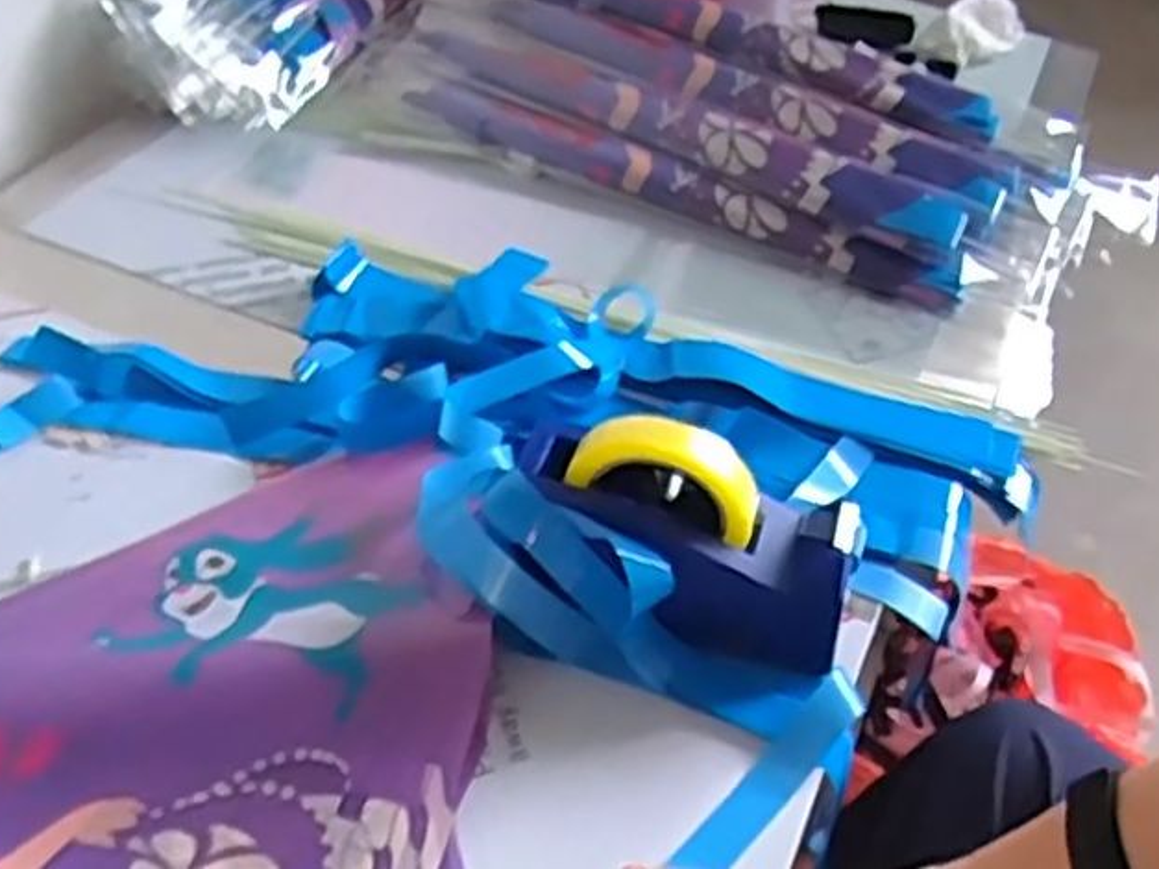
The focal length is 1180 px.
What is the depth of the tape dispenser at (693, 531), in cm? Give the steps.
Endpoints: (524, 447), (841, 612)
Real size ≈ 20.4 cm
Size in the image = √((841 − 524)² + (612 − 447)²) = 357 px
Distance from the camera = focal length × real size ÷ size in the image = 1180 × 20.4 ÷ 357 = 67.4 cm
